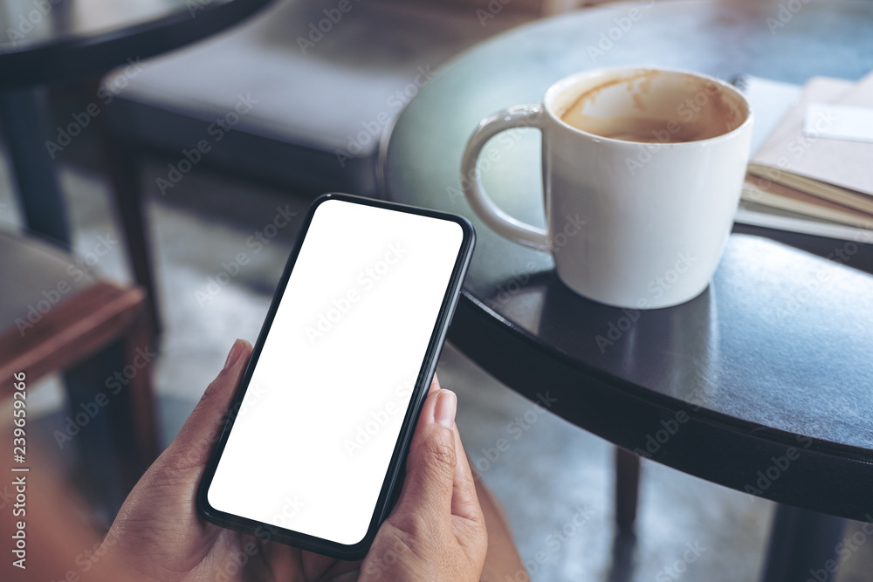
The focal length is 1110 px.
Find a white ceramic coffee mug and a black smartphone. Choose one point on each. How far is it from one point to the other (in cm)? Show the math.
White ceramic coffee mug: pixel (628, 181), depth ≈ 40.4 cm
Black smartphone: pixel (339, 377), depth ≈ 43.2 cm
Gap in the image plane ≈ 13.1 cm
Depth gap = 43.2 - 40.4 = 2.8 cm
Total distance = sqrt(gap in the image plane^2 + depth gap^2) = sqrt(13.1^2 + 2.8^2) = 13.4 cm
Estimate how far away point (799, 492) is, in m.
0.390
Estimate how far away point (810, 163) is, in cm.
48.0
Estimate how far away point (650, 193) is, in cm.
40.5
